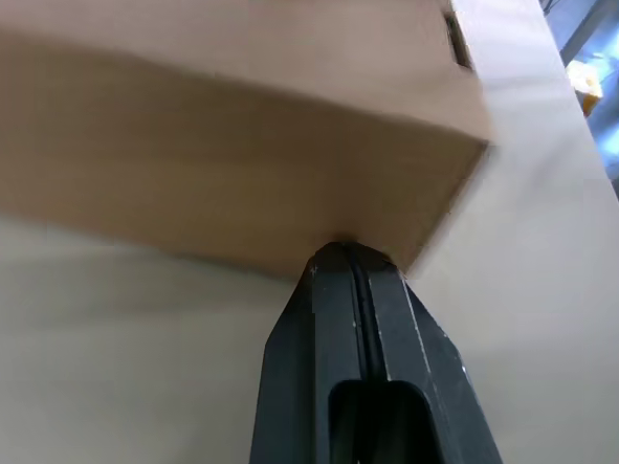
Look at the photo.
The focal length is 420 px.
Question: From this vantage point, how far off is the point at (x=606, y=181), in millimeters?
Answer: Its depth is about 204 millimeters.

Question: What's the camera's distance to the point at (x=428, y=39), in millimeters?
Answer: Estimated at 93 millimeters.

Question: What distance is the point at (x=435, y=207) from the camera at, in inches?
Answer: Its depth is about 3.3 inches.

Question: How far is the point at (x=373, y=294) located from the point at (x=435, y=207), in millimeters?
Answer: ~27 millimeters

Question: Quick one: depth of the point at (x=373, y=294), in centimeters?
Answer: The depth is 6.8 centimeters.

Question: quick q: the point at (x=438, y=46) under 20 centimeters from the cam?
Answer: yes

